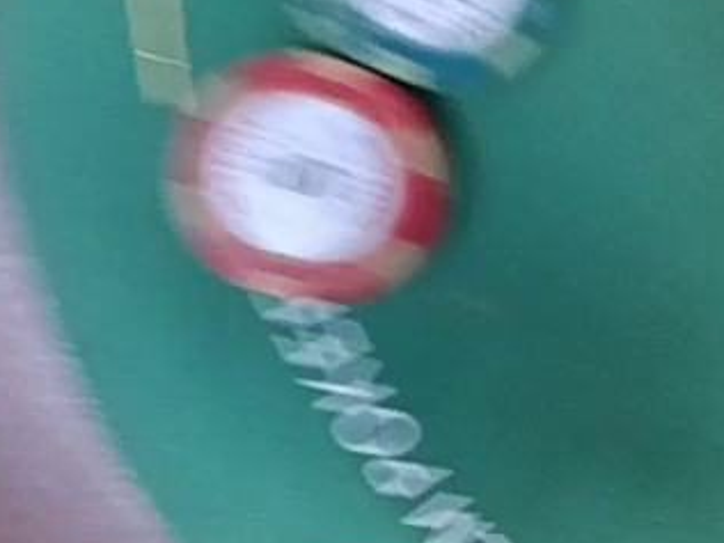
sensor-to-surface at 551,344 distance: 14 centimeters.
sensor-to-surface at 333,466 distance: 14 centimeters.
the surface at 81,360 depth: 14 centimeters.
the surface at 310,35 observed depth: 13 centimeters.
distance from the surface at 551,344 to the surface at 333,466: 5 centimeters.
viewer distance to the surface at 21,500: 15 centimeters.
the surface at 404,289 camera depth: 14 centimeters.
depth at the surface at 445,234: 14 centimeters.
